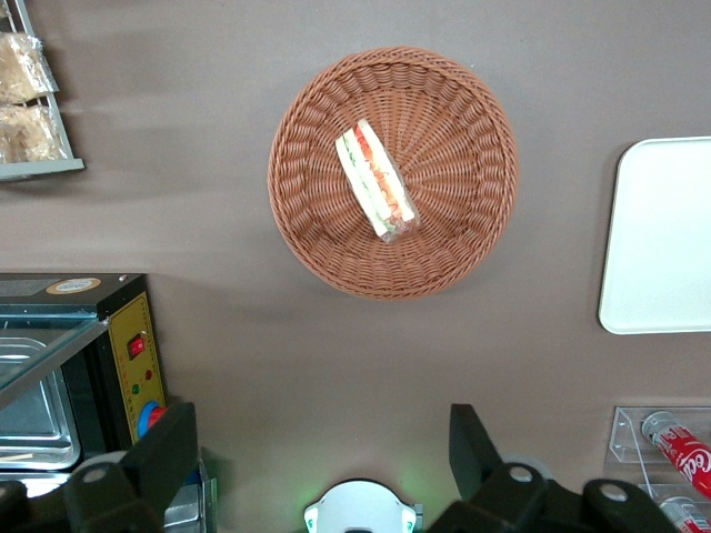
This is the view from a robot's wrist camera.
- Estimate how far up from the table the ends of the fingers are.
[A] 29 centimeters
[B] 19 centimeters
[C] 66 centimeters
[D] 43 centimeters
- [D]
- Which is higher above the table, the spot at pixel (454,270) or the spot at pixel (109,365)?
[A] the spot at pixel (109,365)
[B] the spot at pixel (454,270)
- [A]
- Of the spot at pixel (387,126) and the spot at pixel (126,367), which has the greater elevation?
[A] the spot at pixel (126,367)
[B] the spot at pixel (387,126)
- [A]
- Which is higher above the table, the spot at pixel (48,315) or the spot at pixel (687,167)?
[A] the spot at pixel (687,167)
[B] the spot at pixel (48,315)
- [B]
